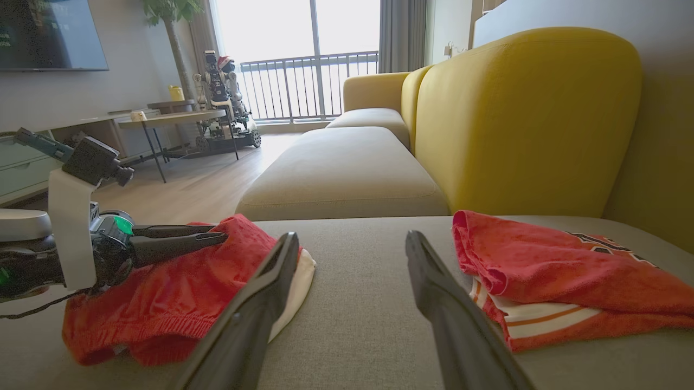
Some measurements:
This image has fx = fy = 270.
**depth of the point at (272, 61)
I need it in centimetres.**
~378.9 cm.

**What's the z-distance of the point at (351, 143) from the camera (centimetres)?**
~114.5 cm.

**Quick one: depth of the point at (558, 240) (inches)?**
~12.5 in.

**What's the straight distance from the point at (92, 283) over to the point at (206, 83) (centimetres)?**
~316.5 cm.

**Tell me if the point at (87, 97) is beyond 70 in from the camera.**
Yes.

